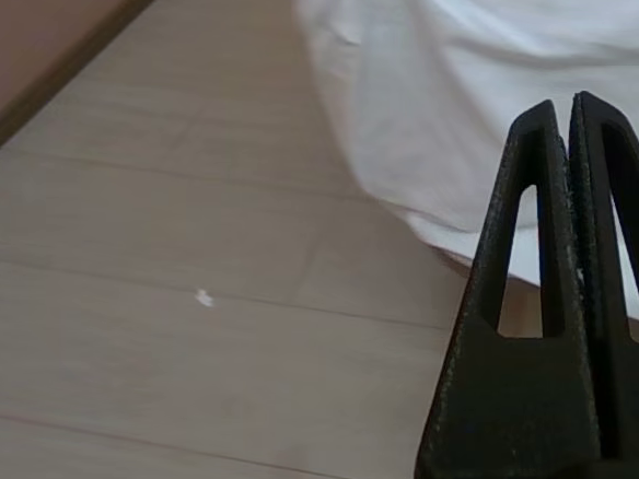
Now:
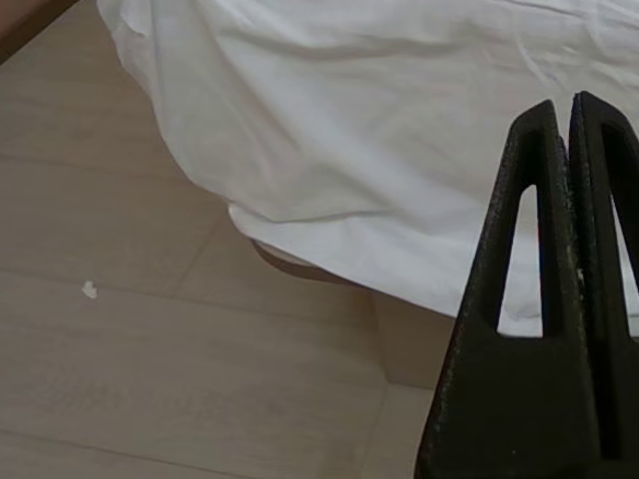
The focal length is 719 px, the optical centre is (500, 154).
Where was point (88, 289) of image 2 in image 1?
[202, 297]
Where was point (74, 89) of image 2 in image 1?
[159, 94]
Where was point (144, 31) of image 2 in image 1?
[358, 39]
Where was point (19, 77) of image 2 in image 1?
[101, 82]
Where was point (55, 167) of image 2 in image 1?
[151, 174]
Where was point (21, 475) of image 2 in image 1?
out of view
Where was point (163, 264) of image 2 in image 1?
[274, 271]
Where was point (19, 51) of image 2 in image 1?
[97, 57]
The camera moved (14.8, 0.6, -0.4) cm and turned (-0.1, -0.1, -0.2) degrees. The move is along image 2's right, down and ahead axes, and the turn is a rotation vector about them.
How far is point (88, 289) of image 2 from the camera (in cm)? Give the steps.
Same point in image 1: (202, 297)
Lens distortion: small
Without the rotation = (202, 297) rotated by (0.1, 0.1, 0.2) degrees = (203, 295)
Disparity in x = 203 - 88 = 115 px
Pixels from centre = 203 - 500 = -297 px
Depth = (focal length * move right - pixels from centre * move ahead) / disparity = (719 * 14.8 - (-297) * (-0.4)) / 115 = (10641.2 - 118.8) / 115 = 10522.4 / 115 = 91.5 cm
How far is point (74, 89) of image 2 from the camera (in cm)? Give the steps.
Same point in image 1: (159, 94)
Lens distortion: small
Without the rotation = (159, 94) rotated by (0.1, 0.1, 0.2) degrees = (161, 92)
Disparity in x = 161 - 74 = 87 px
Pixels from centre = 161 - 500 = -339 px
Depth = (focal length * move right - pixels from centre * move ahead) / disparity = (719 * 14.8 - (-339) * (-0.4)) / 87 = (10641.2 - 135.6) / 87 = 10505.6 / 87 = 120.8 cm
